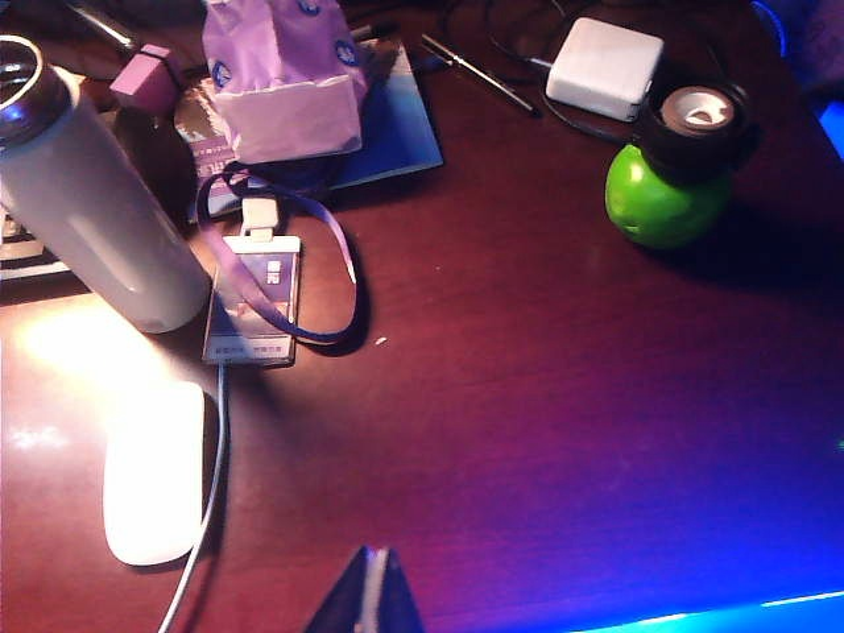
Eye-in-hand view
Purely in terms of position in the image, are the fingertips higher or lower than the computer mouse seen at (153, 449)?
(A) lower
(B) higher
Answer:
A
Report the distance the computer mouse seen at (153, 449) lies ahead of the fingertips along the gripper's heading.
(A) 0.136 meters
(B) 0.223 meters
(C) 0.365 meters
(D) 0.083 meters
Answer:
B
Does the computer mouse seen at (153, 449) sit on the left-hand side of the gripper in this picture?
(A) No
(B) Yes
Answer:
B
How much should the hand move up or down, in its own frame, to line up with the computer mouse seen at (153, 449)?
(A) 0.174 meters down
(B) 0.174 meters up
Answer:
A
